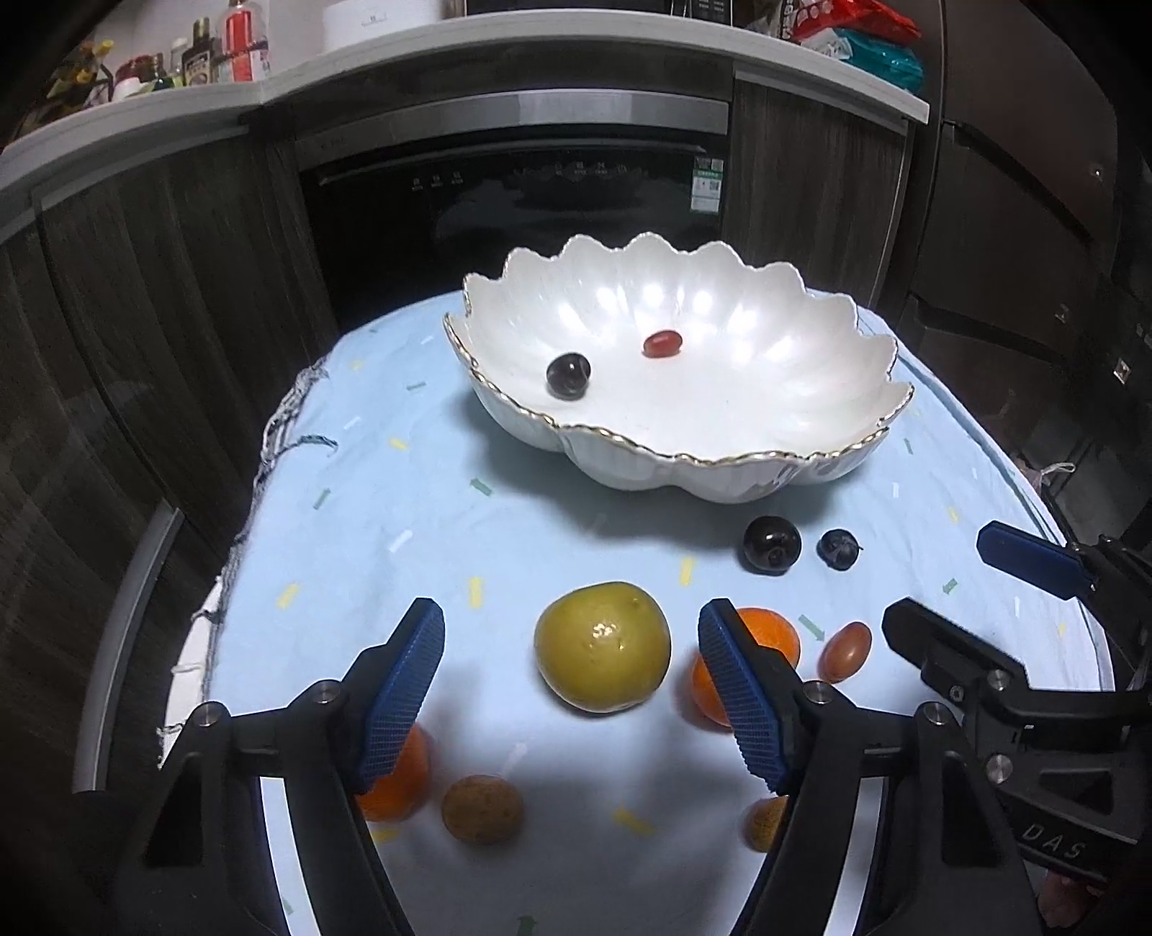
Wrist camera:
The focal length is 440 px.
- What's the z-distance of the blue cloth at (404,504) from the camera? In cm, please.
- 21.8 cm
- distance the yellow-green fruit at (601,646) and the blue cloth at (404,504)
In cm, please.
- 13.6 cm
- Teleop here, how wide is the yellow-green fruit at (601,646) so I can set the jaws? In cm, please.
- 4.5 cm
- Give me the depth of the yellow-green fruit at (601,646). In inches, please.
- 5.1 in
